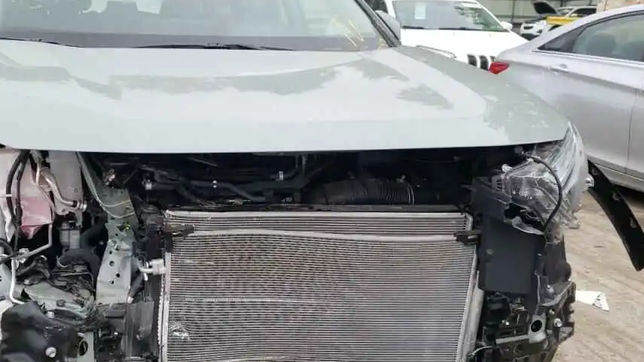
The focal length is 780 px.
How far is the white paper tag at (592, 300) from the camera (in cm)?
283.4
